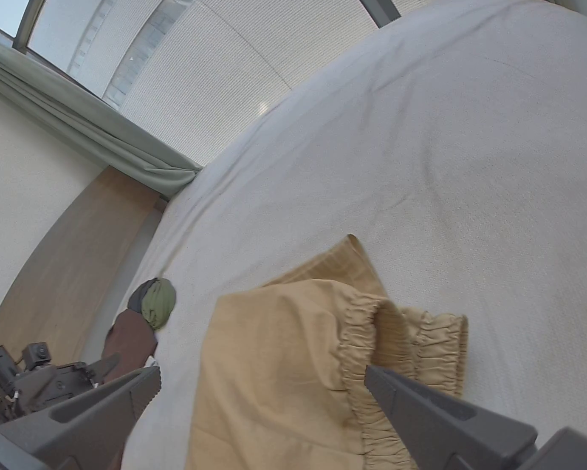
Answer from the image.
### what is distance of point [193, 458] to the camera
No need to be exact. Write numbers in words.
Five inches

### What's the depth of point [184, 101] in this frame? No need to be exact. Write numbers in words.
Forty-one inches

### Report the depth value at point [179, 252]. No need to be exact. Write numbers in words.
Twenty-three inches

### Which sits further from the lens, point [80, 287] or point [230, 380]?
Point [80, 287]

### Range to point [314, 436]? No need to be exact. Write numbers in words.
Five inches

### is point [232, 164] further away than 70 inches from cam
Return a boolean.
False

### How long would a straight line from point [314, 436] to point [184, 101] be? No need to be exact. Write numbers in words.
Fifty-five inches

### What is the direct line distance between point [230, 380] and point [179, 252]? No need to be exact. Write numbers in words.
Nineteen inches

